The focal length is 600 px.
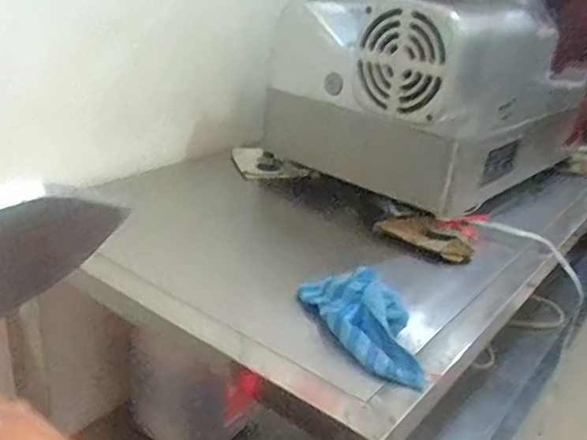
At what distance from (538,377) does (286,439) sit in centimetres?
105.5

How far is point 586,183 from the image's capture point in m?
1.29

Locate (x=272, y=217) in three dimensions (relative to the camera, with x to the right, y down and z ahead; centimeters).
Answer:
(-4.1, -0.5, 119.0)

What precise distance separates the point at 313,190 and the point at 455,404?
0.76 meters

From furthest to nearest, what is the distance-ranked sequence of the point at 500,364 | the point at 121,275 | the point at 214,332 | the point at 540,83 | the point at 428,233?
1. the point at 500,364
2. the point at 540,83
3. the point at 428,233
4. the point at 121,275
5. the point at 214,332

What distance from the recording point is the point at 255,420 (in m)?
0.63

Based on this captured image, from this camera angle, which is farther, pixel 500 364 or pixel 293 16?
pixel 500 364

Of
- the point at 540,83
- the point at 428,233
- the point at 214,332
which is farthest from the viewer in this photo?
the point at 540,83

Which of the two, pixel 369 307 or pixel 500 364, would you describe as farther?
pixel 500 364

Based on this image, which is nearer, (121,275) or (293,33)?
(121,275)

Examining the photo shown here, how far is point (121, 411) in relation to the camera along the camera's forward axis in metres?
1.09

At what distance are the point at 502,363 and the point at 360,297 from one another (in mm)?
904

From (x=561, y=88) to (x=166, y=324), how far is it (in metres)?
0.80

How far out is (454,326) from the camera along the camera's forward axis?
3.845 ft

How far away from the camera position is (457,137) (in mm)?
914

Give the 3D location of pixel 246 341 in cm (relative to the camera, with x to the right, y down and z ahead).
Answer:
(-5.0, 13.0, 64.1)

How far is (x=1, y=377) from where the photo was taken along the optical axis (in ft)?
3.32

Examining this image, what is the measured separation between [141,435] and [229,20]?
0.81 meters

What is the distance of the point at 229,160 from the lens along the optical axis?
45.77 inches

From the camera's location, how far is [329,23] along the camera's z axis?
999 millimetres

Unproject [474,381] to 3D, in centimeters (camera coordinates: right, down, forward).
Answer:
(44.7, 39.9, 148.5)

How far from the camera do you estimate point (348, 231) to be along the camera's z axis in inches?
43.81

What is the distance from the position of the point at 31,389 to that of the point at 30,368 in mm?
39
